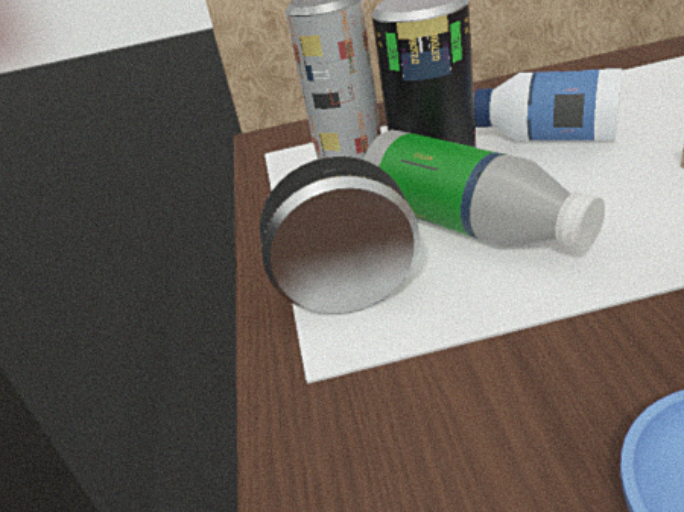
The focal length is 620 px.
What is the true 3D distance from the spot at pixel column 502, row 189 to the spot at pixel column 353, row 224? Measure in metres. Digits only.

0.092

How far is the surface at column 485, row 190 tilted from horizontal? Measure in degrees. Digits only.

50

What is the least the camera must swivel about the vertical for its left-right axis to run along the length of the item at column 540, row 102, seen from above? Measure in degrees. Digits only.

22

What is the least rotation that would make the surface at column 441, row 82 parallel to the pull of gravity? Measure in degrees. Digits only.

0

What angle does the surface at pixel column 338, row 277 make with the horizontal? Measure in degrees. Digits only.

90

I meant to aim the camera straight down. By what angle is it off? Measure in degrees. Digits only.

57

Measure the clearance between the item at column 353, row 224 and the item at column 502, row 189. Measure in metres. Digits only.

0.031

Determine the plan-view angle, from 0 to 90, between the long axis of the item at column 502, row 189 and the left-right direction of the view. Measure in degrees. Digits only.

46

